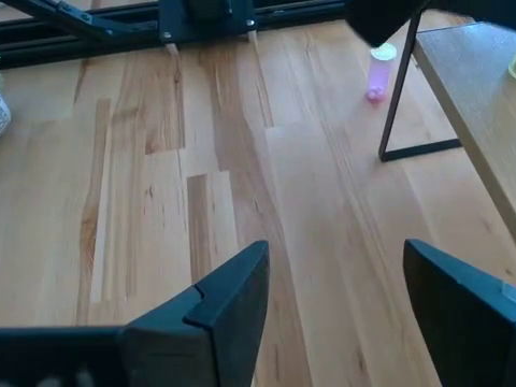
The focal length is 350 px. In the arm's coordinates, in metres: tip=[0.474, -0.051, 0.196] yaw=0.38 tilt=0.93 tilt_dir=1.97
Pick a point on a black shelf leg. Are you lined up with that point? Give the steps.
Black shelf leg: at (396, 98)
Where the gripper would land if it went straight down: (330, 353)
Gap right in the image ≈ 0.058 m
Gap up in the image ≈ 0.183 m
Image right, in the arm's axes = (cos(yaw), sin(yaw)) = (cos(0.38), sin(0.38)) = (0.929, 0.371)
Image up, in the arm's axes = (-sin(yaw), cos(yaw)) = (-0.371, 0.929)
Move = gap right × image right + gap up × image up = 0.058 × (0.929, 0.371) + 0.183 × (-0.371, 0.929) = (-0.014, 0.192) m
Target = tip + move = (0.474, -0.051) + (-0.014, 0.192) = (0.460, 0.141) m
Length of the move = √((-0.014)² + 0.192²) = 0.193 m
Lined up (within 0.02 m)? 0.193 ≥ 0.02, so no
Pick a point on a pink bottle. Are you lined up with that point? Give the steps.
Pink bottle: at (381, 73)
Where the gripper would land if it went straight down: (330, 353)
Gap right in the image ≈ 0.060 m
Gap up in the image ≈ 0.270 m
Image right, in the arm's axes = (cos(yaw), sin(yaw)) = (cos(0.38), sin(0.38)) = (0.929, 0.371)
Image up, in the arm's axes = (-sin(yaw), cos(yaw)) = (-0.371, 0.929)
Move = gap right × image right + gap up × image up = 0.060 × (0.929, 0.371) + 0.270 × (-0.371, 0.929) = (-0.044, 0.273) m
Target = tip + move = (0.474, -0.051) + (-0.044, 0.273) = (0.430, 0.222) m
Length of the move = √((-0.044)² + 0.273²) = 0.277 m
Lined up (within 0.02 m)? 0.277 ≥ 0.02, so no
